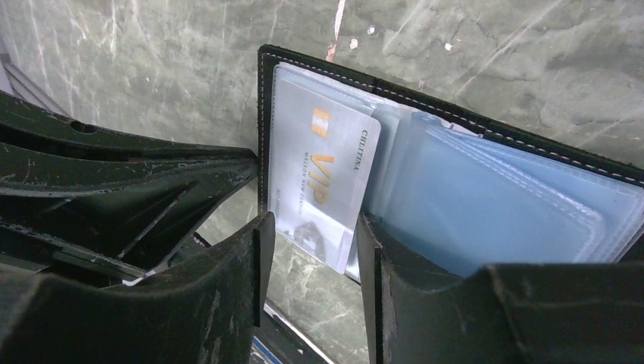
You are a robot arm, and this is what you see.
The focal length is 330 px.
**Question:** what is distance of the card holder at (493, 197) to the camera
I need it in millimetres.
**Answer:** 108 millimetres

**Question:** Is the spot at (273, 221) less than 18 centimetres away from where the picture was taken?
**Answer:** yes

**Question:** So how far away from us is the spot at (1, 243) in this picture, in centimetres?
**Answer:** 11.0 centimetres

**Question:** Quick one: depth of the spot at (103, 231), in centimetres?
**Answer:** 14.7 centimetres

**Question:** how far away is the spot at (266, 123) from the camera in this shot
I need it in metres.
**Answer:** 0.160 metres

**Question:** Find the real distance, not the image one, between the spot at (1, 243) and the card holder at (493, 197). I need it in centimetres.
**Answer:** 16.4 centimetres

